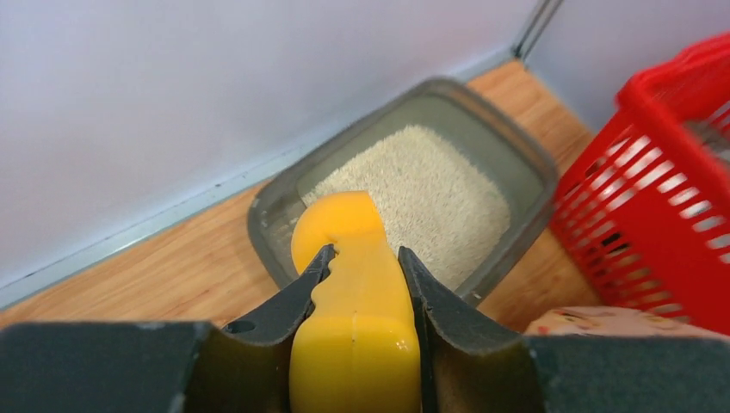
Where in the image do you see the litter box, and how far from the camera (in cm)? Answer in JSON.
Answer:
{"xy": [509, 142], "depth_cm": 49.8}

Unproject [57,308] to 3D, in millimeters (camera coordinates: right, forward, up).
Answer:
(-345, 403, -108)

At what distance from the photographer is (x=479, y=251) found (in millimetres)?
507

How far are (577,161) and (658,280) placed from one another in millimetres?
159

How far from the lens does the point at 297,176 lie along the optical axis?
42.8 centimetres

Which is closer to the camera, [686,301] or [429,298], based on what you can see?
[429,298]

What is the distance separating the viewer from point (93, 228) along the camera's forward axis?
422mm

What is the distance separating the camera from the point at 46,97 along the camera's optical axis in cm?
28.4

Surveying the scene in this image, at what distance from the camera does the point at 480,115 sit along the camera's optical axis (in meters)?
0.50

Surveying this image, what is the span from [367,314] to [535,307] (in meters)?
0.48

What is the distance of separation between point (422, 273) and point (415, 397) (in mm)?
42

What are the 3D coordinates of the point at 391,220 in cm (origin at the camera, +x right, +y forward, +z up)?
(2.6, 49.8, -1.4)

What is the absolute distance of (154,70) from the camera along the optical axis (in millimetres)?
320

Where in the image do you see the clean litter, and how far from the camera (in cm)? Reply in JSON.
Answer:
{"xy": [431, 190], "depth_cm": 53.6}

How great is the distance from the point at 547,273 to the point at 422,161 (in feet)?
0.78

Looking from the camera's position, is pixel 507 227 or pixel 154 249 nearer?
pixel 154 249

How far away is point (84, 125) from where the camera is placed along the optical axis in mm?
320

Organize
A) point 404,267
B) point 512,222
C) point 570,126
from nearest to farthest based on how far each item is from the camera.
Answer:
point 404,267 < point 512,222 < point 570,126

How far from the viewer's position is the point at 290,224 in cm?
40.9

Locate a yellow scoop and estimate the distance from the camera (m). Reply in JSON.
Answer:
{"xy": [343, 219], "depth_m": 0.173}
